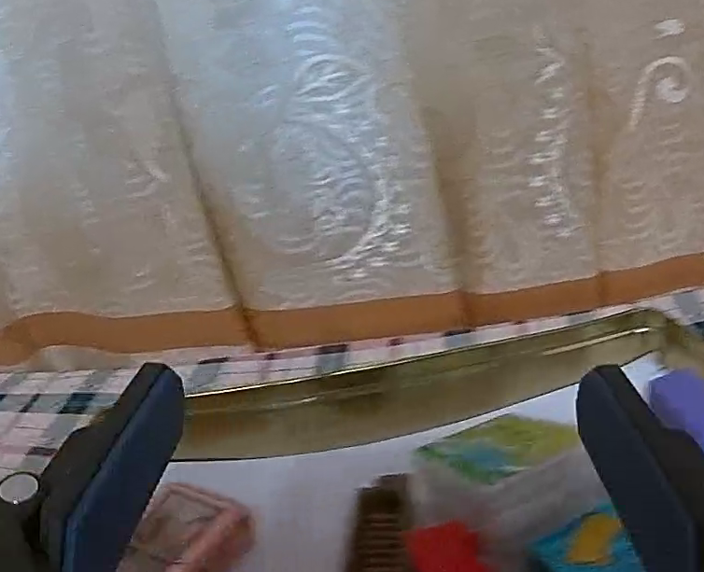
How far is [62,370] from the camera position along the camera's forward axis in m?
0.410

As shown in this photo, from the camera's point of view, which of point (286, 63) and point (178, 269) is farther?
point (178, 269)

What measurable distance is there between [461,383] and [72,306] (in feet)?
0.991

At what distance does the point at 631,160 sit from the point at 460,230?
0.408ft

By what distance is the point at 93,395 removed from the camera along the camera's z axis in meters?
0.366

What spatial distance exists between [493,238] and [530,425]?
0.179 meters

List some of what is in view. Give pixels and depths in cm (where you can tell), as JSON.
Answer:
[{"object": "pink case", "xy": [186, 552], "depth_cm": 20.0}, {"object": "purple block", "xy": [699, 422]}, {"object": "tray", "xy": [429, 380], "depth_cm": 27.5}, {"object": "white packet", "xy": [503, 468], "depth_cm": 18.2}]

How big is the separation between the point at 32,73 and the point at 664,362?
0.433 meters

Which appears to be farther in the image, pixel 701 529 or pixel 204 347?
pixel 204 347

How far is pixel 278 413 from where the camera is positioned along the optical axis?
272mm

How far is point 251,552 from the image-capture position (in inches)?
8.72

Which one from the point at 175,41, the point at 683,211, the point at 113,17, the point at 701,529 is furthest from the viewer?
the point at 683,211

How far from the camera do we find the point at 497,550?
0.564 feet

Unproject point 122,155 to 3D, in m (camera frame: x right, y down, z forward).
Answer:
(-0.147, -0.080, 0.339)

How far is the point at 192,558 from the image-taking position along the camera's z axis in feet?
0.649

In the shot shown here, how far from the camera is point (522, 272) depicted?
0.376 m

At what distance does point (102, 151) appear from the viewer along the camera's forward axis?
0.340 meters

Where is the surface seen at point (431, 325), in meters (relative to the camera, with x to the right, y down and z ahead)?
(0.054, 0.027, 0.390)
